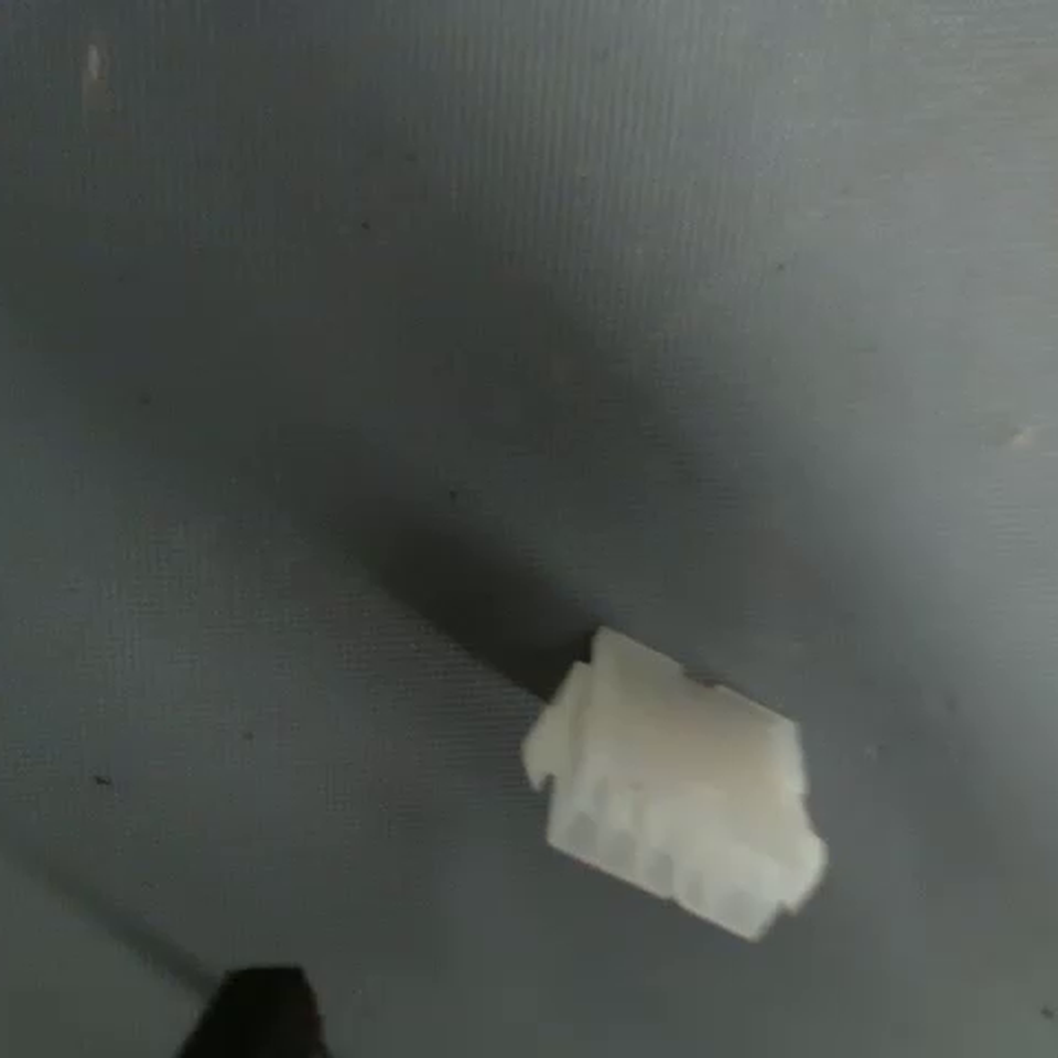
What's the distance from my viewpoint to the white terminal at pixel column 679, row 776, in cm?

12.4 centimeters.

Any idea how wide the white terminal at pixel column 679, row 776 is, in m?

0.031 meters.

